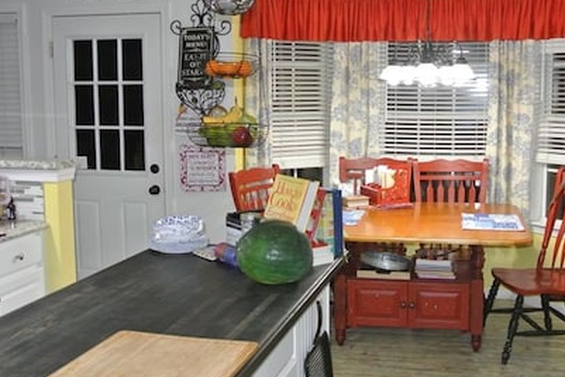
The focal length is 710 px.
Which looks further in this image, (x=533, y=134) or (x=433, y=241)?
(x=533, y=134)

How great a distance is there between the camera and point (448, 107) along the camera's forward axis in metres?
5.09

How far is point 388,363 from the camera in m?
3.90

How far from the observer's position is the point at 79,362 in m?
1.58

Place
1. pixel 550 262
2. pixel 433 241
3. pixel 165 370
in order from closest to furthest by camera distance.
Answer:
pixel 165 370 < pixel 433 241 < pixel 550 262

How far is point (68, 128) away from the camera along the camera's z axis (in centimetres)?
509

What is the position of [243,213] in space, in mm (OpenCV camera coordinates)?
(-135, 85, 2490)

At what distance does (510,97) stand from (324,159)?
140 centimetres

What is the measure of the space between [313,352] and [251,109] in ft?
8.94

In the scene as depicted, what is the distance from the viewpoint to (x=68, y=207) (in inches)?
140

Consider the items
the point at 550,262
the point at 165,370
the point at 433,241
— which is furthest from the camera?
the point at 550,262

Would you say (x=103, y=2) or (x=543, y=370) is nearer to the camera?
(x=543, y=370)

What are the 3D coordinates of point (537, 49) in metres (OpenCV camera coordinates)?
(1.75, -0.96, 4.74)

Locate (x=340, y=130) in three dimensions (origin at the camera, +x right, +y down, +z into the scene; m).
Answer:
(0.42, -0.42, 5.07)

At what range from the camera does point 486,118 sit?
495 cm

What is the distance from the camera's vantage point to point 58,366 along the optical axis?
61.8 inches

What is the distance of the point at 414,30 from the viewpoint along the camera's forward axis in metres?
4.78

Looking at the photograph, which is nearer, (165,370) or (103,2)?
(165,370)

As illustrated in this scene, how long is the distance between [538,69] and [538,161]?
635 mm

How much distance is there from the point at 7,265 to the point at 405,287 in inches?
80.6

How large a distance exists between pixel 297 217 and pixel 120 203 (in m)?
2.97

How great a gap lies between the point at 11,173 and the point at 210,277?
1.71 meters

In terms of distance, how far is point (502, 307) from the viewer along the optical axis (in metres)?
4.78
